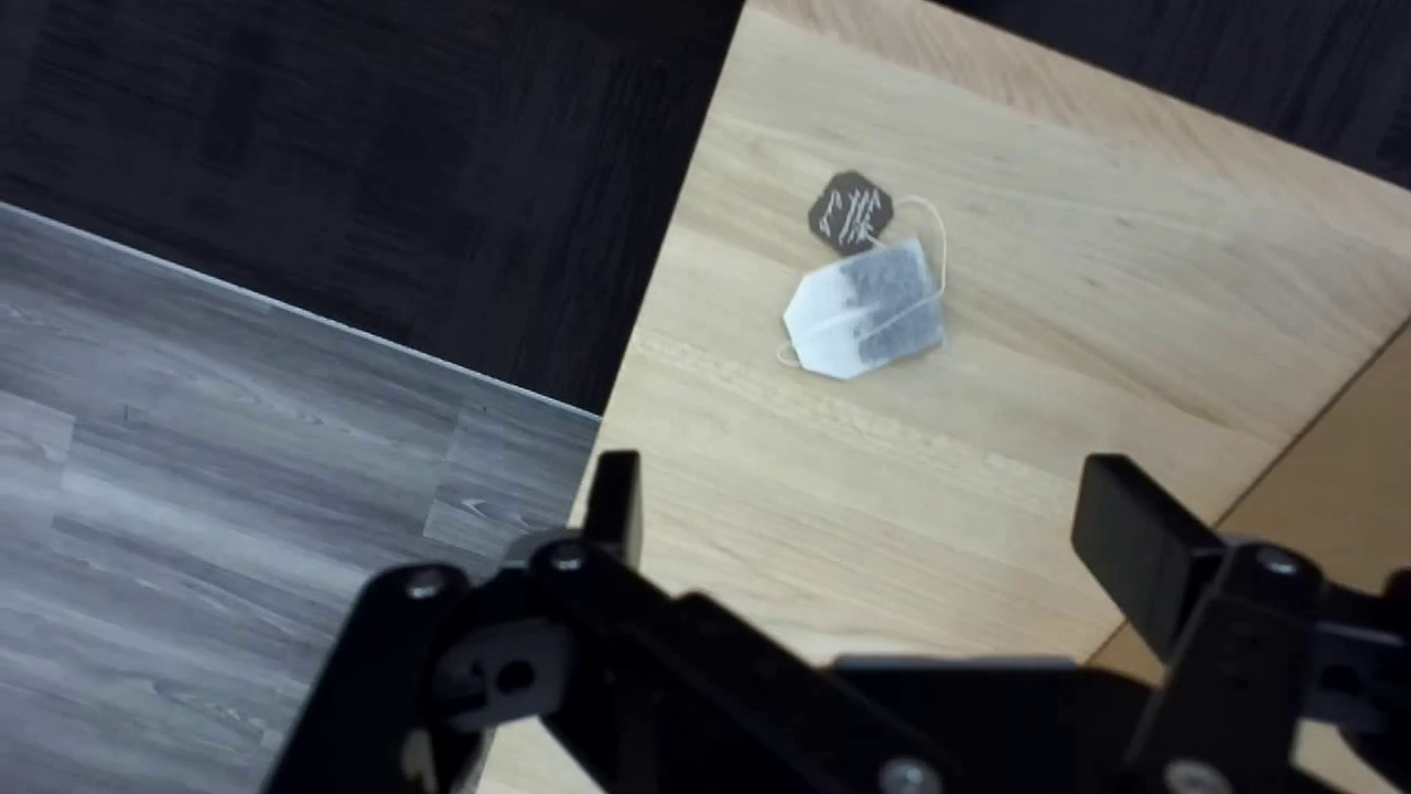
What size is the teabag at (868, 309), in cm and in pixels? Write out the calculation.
Physical size ≈ 5.8 cm
Edge pixels: (790, 339), (934, 286)
Size in pixels = √((934 − 790)² + (339 − 286)²) = 153 px
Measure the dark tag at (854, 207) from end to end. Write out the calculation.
Physical size ≈ 2.8 cm
Edge pixels: (828, 244), (872, 183)
Size in pixels = √((872 − 828)² + (244 − 183)²) = 75 px
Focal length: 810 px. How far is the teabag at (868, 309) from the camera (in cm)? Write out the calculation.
Depth = focal length × physical size / size in pixels = 810 × 5.8 / 153 = 30.7 cm
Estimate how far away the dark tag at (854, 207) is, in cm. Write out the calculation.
Depth = focal length × physical size / size in pixels = 810 × 2.8 / 75 = 30.2 cm
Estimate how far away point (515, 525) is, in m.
1.23
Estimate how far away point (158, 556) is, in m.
1.24
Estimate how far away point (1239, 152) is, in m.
0.31
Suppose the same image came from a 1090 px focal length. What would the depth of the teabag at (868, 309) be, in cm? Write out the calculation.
Depth = focal length × physical size / size in pixels = 1090 × 5.8 / 153 = 41.3 cm
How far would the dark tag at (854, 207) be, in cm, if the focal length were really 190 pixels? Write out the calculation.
Depth = focal length × physical size / size in pixels = 190 × 2.8 / 75 = 7.1 cm
